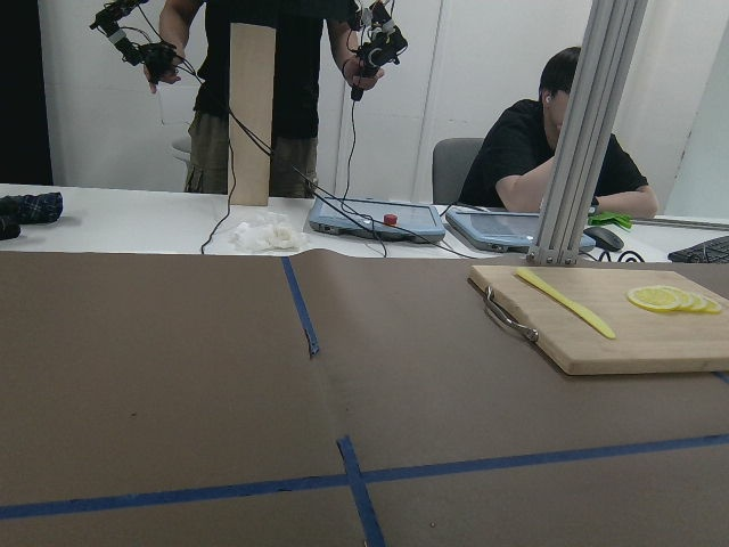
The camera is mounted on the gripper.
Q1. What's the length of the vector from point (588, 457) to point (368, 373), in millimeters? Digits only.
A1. 185

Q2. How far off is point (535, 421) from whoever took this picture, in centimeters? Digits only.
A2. 42.9

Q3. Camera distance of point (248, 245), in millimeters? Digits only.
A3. 989

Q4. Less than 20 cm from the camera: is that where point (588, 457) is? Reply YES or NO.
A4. NO

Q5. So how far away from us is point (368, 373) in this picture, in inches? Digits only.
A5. 18.3

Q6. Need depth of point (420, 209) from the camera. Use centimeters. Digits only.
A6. 129.1

